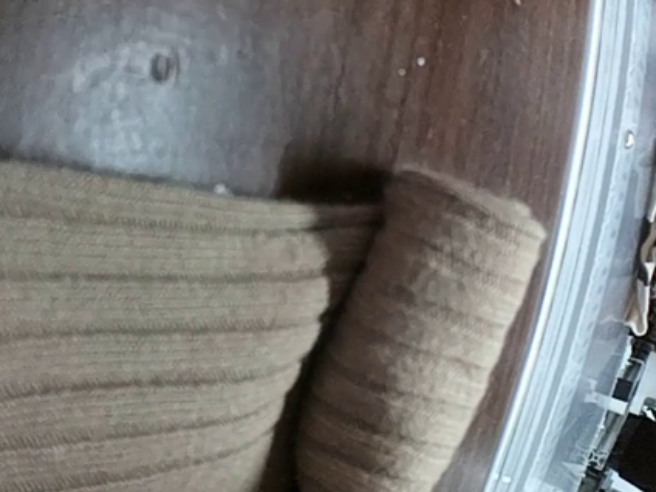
When you look at this picture and think about how far things are from the camera, which would you say is nearer, the spot at (316, 461) or the spot at (534, 341)?
Answer:
the spot at (316, 461)
Depth-wise, the spot at (494, 123) or the spot at (249, 223): which comes first?
Answer:
the spot at (249, 223)
please estimate depth for the spot at (370, 3)
Answer:
3.0 in
From where this photo was taken, how far away is the spot at (403, 430)?
Answer:
2.8 in
